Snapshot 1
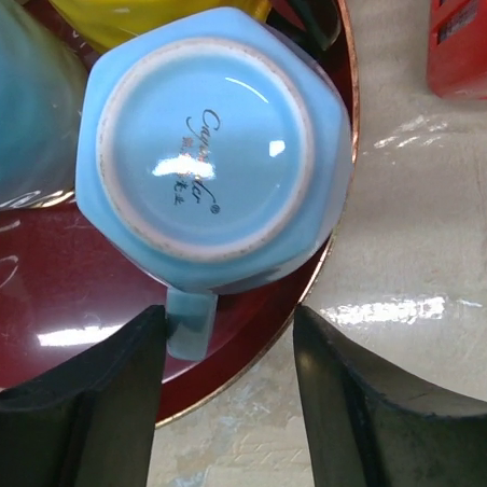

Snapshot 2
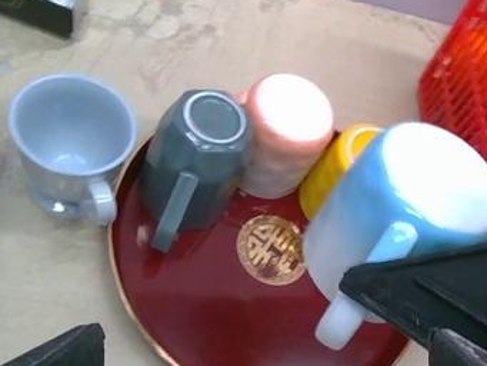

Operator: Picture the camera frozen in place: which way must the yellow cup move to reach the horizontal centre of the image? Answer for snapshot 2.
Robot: Left
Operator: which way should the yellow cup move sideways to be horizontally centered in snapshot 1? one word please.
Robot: Right
